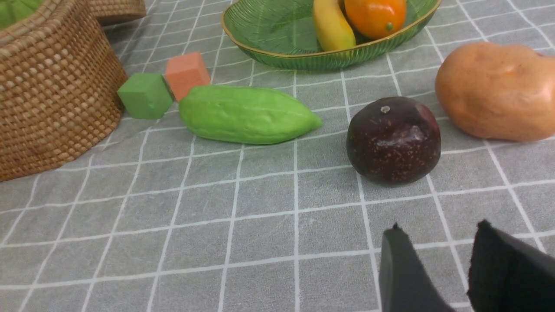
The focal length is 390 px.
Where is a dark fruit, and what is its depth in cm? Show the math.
Position in the image: (394, 140)
Endpoints: (346, 148), (440, 133)
Size in the image = sqrt((440 - 346)**2 + (148 - 133)**2) = 95 px
Actual size ~ 6.2 cm
Depth = focal length * actual size / size in the image = 390 * 6.2 / 95 = 25.5 cm
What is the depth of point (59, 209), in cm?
34.3
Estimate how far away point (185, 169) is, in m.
0.345
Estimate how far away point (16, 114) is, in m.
0.343
